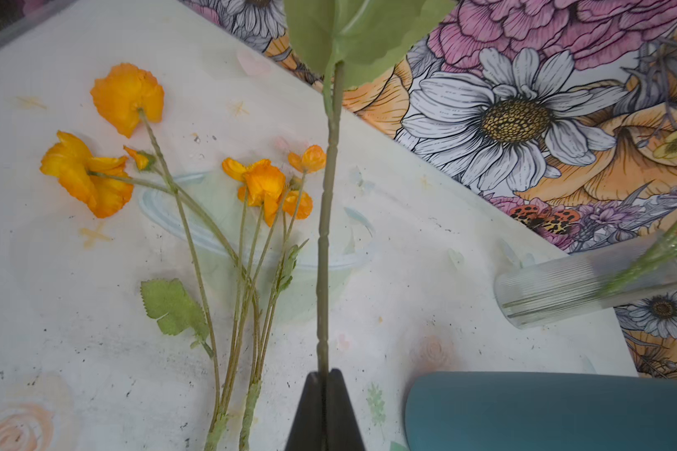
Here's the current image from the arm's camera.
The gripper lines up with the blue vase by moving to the right.
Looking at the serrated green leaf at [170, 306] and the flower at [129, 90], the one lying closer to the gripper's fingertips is the serrated green leaf.
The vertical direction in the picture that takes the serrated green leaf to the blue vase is down.
